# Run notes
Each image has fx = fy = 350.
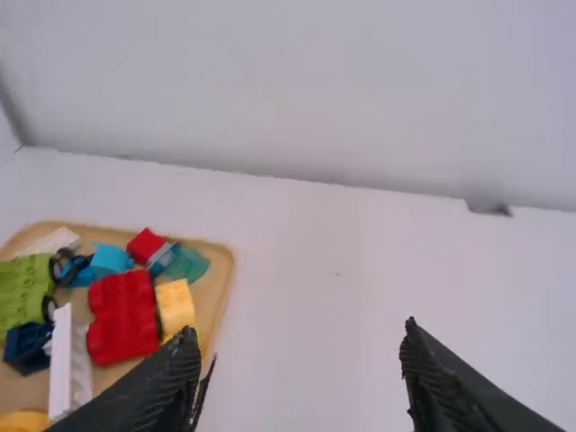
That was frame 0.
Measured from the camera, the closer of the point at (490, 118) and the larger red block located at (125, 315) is the larger red block located at (125, 315).
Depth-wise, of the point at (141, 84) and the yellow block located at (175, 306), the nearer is the yellow block located at (175, 306).
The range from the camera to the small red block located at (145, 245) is 15.4 inches.
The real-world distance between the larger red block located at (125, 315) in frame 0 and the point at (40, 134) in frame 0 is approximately 16.5 inches.
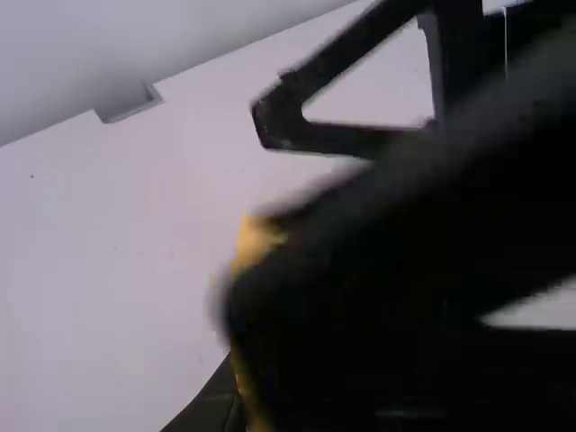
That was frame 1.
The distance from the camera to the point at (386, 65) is 17.1 inches.
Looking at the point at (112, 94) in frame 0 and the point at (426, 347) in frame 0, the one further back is the point at (112, 94) in frame 0.
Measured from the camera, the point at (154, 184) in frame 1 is 12.7 inches away.
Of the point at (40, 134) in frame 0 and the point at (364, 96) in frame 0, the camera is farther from the point at (40, 134) in frame 0.
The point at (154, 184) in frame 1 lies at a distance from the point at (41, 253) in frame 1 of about 4.1 inches.
